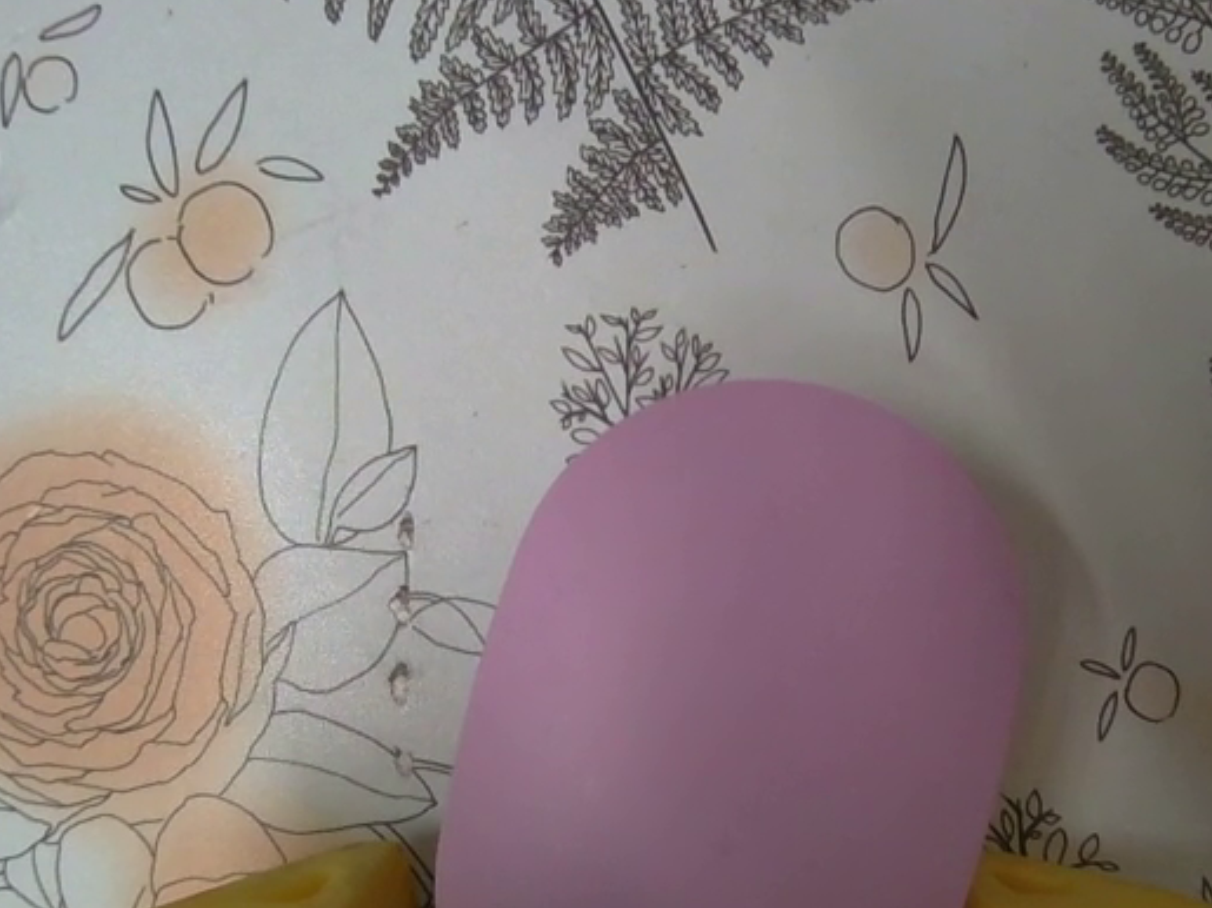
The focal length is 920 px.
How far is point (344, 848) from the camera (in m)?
0.088
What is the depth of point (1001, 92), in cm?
9.1
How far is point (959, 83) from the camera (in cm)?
9.1
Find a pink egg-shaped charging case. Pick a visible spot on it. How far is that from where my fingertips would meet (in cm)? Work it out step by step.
Where the fingertips would meet: pixel (665, 880), depth ≈ 9.3 cm
Pink egg-shaped charging case: pixel (733, 744), depth ≈ 7.3 cm
Ahead = object depth − fingertip depth = 7.3 − 9.3 = -2.0 cm
Right of the fingertips ≈ 0.5 cm
Down from the fingertips ≈ -1.9 cm
Distance = √(ahead² + right² + down²) = √((-2.0)² + 0.5² + (-1.9)²) = 2.8 cm
